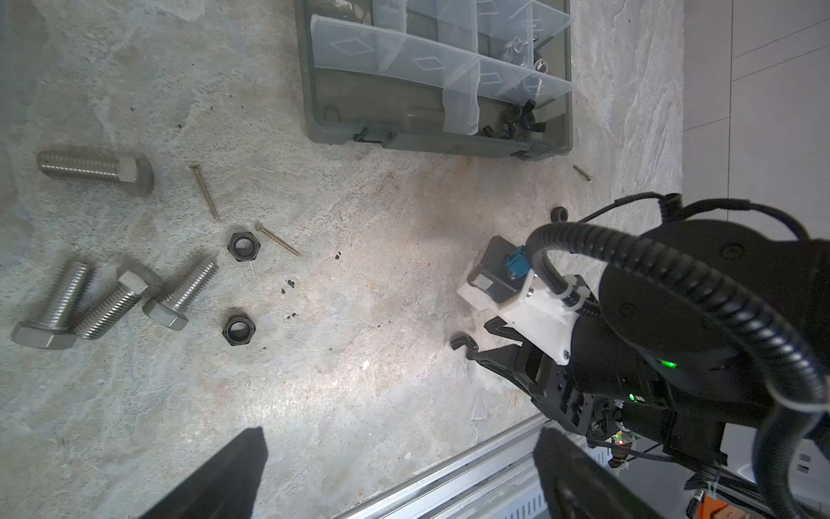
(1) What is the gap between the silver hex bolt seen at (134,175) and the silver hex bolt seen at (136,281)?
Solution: 3.9 cm
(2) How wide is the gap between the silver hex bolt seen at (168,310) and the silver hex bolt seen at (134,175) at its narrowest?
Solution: 4.8 cm
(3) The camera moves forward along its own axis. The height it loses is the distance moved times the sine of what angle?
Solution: 60 degrees
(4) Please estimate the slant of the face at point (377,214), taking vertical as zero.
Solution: 90 degrees
